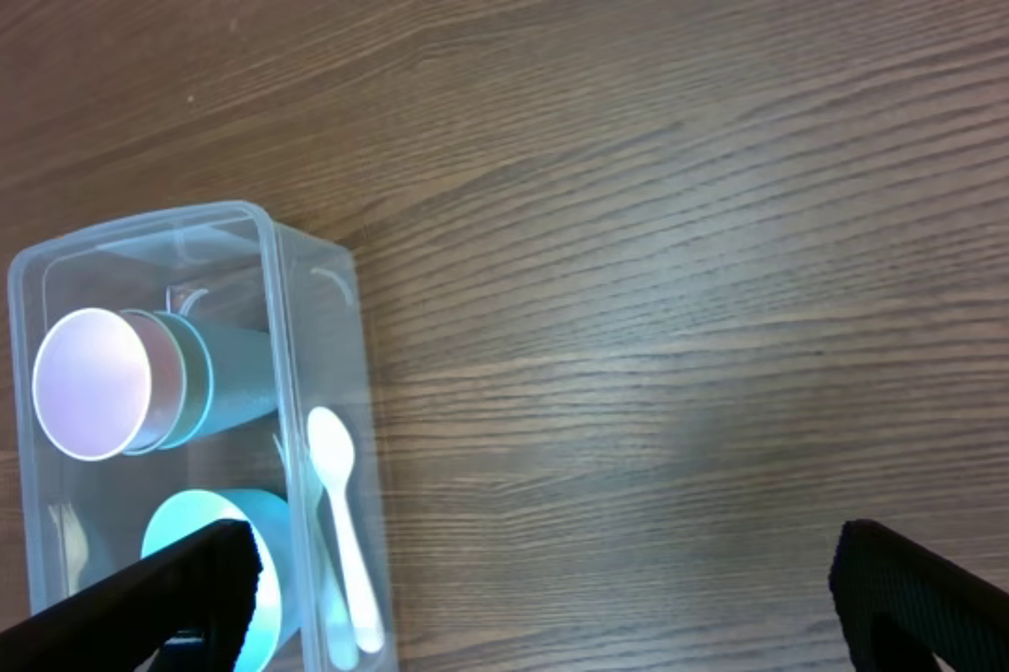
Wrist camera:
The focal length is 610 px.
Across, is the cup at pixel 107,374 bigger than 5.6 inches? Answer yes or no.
No.
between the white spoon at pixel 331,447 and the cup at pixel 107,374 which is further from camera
The white spoon.
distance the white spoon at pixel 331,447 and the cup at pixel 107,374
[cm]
13.0 centimeters.
